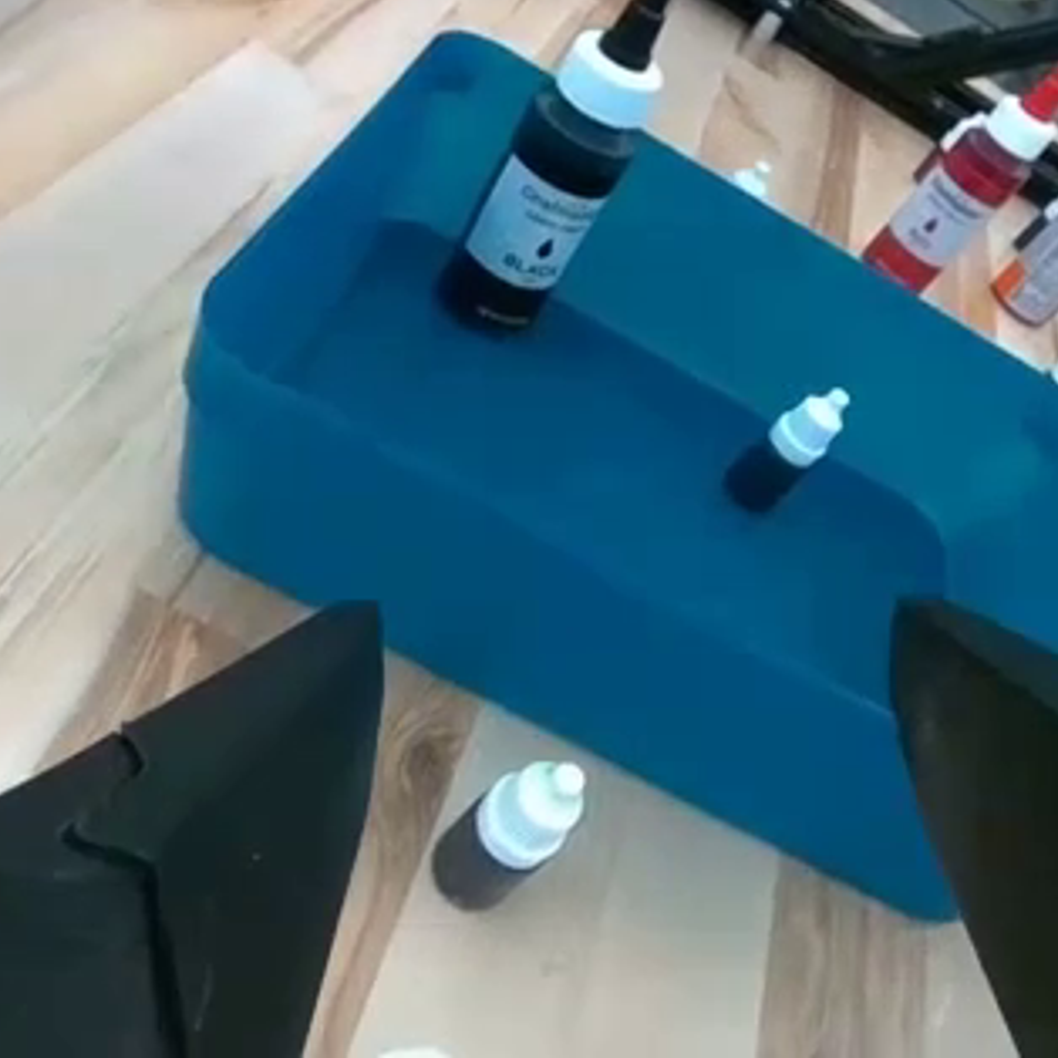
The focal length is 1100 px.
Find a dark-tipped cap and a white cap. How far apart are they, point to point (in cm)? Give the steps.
Dark-tipped cap: at (631, 35), depth ≈ 30.8 cm
White cap: at (534, 800), depth ≈ 22.0 cm
Gap across the image ≈ 19.1 cm
Depth gap = 30.8 − 22.0 = 8.8 cm
Total distance = √(gap across the image² + depth gap²) = √(19.1² + 8.8²) = 21.0 cm
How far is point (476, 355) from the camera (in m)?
0.361
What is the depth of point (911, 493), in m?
0.416
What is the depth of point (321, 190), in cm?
27.9
